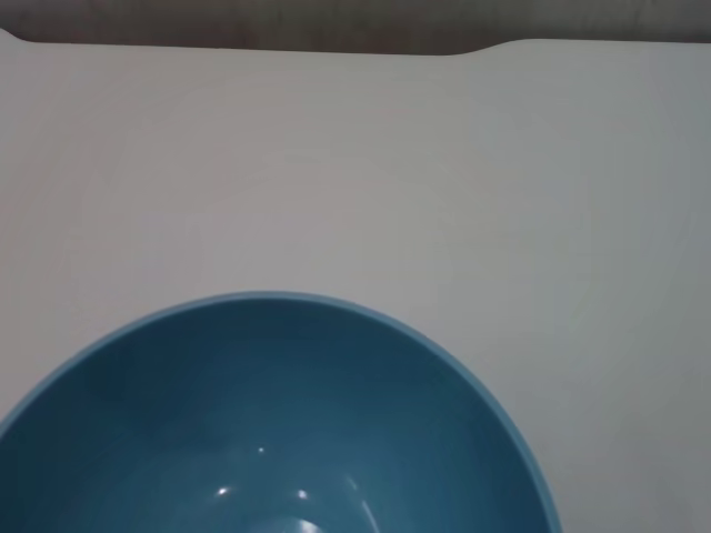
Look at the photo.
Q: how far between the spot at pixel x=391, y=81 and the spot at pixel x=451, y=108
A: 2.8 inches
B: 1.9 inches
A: B
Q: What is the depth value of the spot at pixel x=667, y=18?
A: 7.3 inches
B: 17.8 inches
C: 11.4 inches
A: B
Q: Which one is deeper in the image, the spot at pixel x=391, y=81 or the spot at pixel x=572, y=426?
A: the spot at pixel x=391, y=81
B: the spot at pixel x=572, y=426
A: A
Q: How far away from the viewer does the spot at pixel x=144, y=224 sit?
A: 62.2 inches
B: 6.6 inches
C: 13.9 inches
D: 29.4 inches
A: C
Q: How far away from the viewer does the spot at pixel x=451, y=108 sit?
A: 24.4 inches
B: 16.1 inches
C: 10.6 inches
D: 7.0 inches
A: B
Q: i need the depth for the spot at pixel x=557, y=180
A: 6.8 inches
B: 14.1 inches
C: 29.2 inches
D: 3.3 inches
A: B
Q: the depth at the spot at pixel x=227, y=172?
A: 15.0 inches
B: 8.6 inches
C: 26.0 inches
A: A
